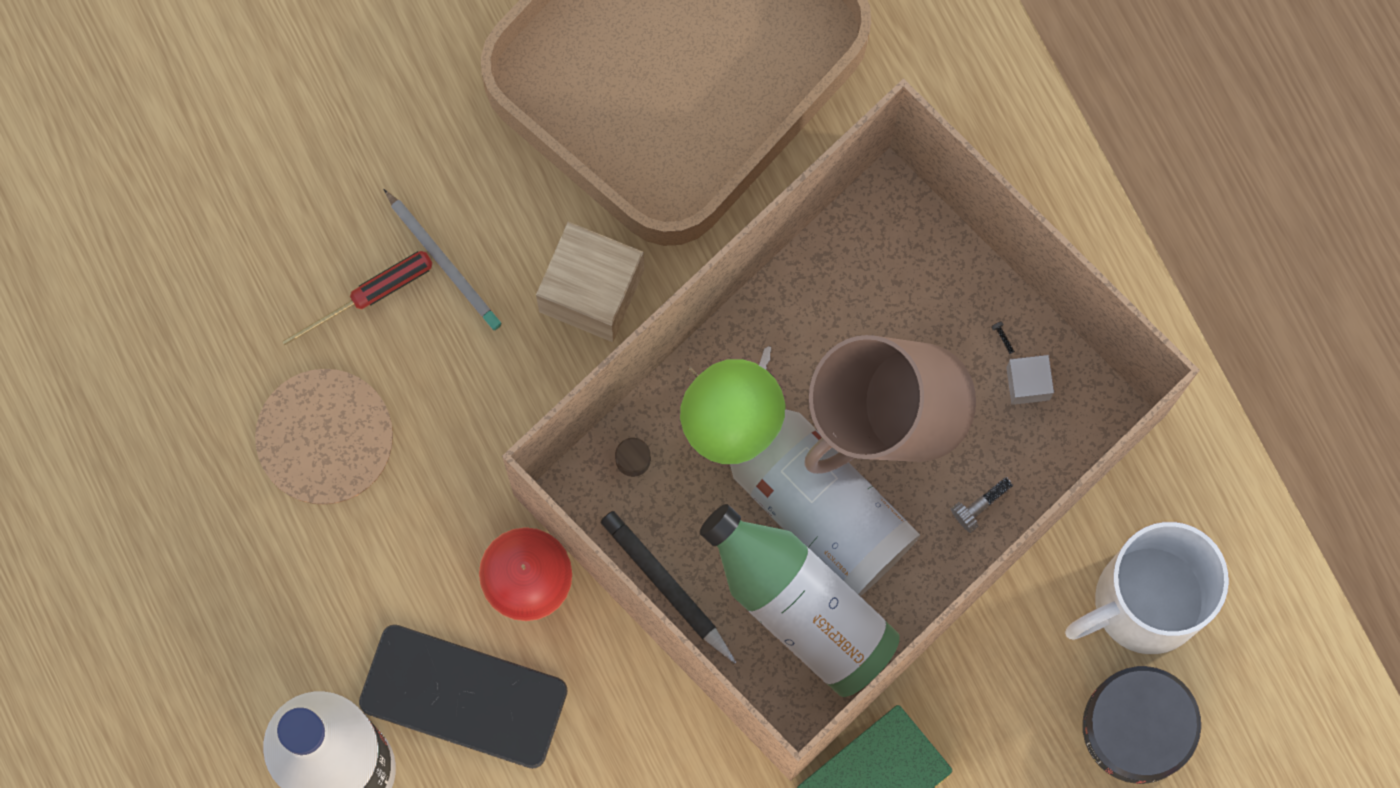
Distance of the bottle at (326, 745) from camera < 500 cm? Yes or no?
Yes.
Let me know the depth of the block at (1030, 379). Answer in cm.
254 cm.
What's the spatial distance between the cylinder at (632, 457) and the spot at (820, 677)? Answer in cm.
22 cm.
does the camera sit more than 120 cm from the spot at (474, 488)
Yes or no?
Yes.
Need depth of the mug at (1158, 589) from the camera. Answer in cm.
254 cm.
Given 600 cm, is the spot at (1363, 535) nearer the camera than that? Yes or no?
Yes.
